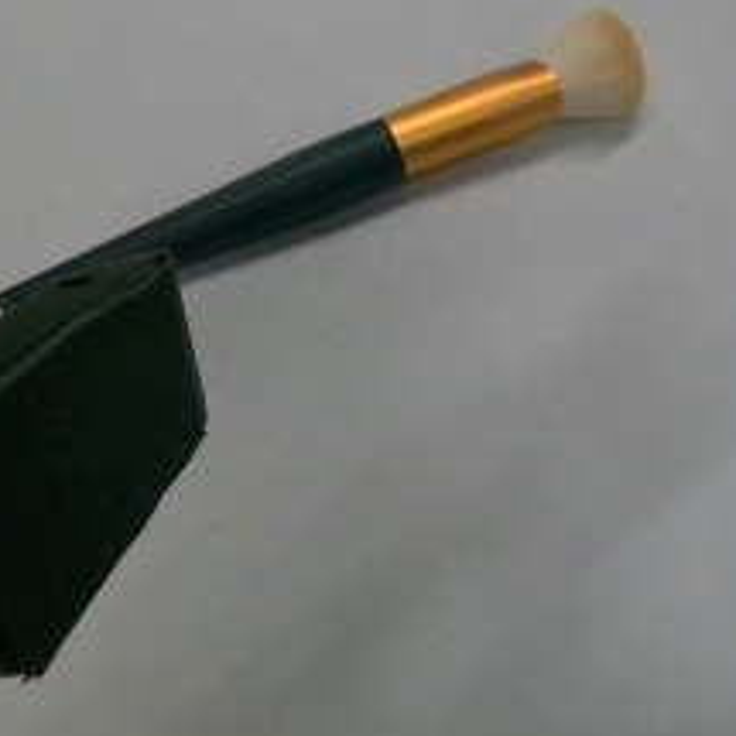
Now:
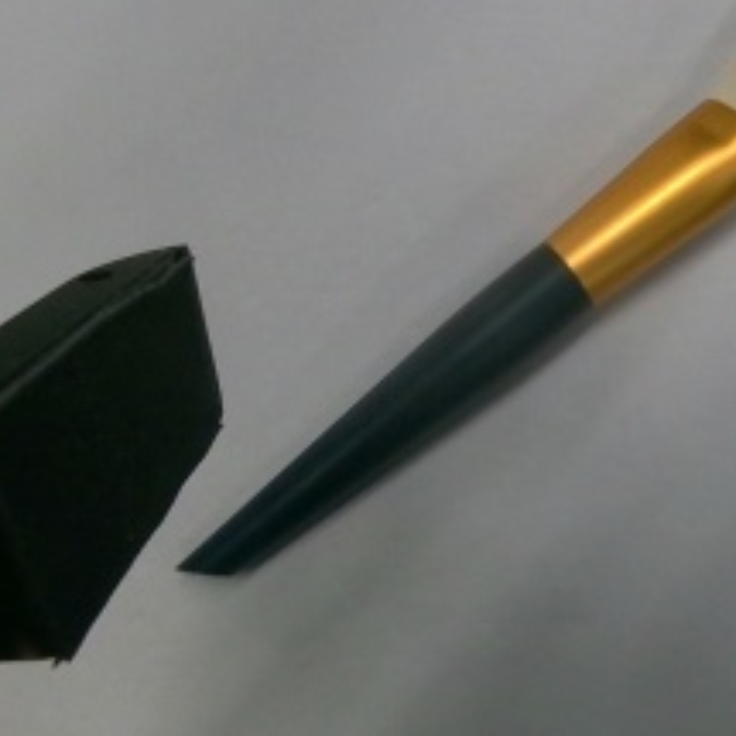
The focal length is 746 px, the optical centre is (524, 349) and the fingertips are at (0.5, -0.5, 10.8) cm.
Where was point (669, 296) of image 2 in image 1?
[476, 195]
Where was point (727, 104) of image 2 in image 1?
[537, 64]
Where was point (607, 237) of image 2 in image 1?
[426, 119]
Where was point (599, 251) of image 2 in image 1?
[418, 127]
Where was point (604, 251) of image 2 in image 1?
[421, 127]
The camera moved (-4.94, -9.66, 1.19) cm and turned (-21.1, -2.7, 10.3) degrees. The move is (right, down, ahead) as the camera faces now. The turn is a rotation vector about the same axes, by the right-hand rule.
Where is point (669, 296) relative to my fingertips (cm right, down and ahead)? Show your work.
Match in image 1: (476, 195)
Lens distortion: small
With the camera's turn undone = (476, 195) rotated by (21.1, 2.7, -10.3) degrees = (448, -118)
Parallax in y = -118 - 296 = -414 px
Pixels from centre = -118 - 349 = -467 px
Depth = (focal length · move down - pixels from centre · move ahead) / parallax = (746 · (-9.66) - (-467) · 1.19) / (-414) = (-7206.36 - (-555.73)) / (-414) = -6650.63 / (-414) = 16.1 cm
Right of the camera = (x - centre x) · depth / focal length = (669 - 524) · 16.1 / 746 = 3.1 cm
Down from the camera = (y - centre y) · depth / focal length = (296 - 349) · 16.1 / 746 = -1.1 cm
From the fingertips = (right, down, depth) - fingertips = (3.1, -1.1, 16.1) - (0.5, -0.5, 10.8) = (2.6, -0.6, 5.3) cm
Between the fingers? no
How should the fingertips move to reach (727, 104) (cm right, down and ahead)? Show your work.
Match in image 1: (537, 64)
Lens distortion: small
With the camera's turn undone = (537, 64) rotated by (21.1, 2.7, -10.3) degrees = (487, -322)
Parallax in y = -322 - 104 = -426 px
Pixels from centre = -322 - 349 = -671 px
Depth = (focal length · move down - pixels from centre · move ahead) / parallax = (746 · (-9.66) - (-671) · 1.19) / (-426) = (-7206.36 - (-798.49)) / (-426) = -6407.87 / (-426) = 15.0 cm
Right of the camera = (x - centre x) · depth / focal length = (727 - 524) · 15.0 / 746 = 4.1 cm
Down from the camera = (y - centre y) · depth / focal length = (104 - 349) · 15.0 / 746 = -4.9 cm
From the fingertips = (right, down, depth) - fingertips = (4.1, -4.9, 15.0) - (0.5, -0.5, 10.8) = (3.6, -4.4, 4.2) cm
Between the fingers? no
